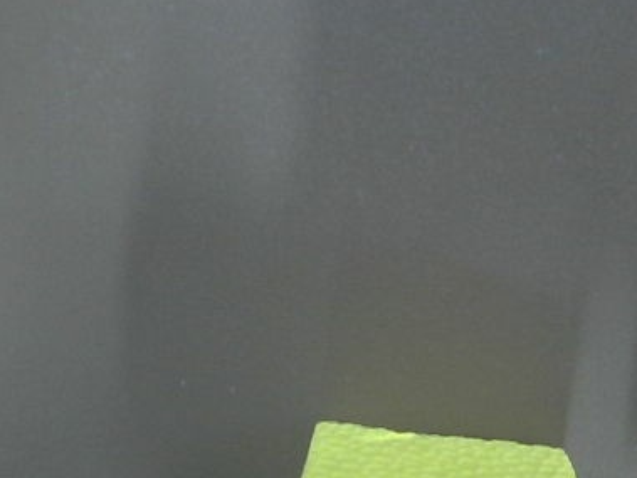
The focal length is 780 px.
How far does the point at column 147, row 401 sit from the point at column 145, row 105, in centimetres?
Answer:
7.2 cm.
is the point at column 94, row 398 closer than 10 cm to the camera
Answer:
No.
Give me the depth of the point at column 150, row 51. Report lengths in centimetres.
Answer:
18.3 cm.
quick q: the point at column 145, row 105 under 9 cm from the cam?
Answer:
No.
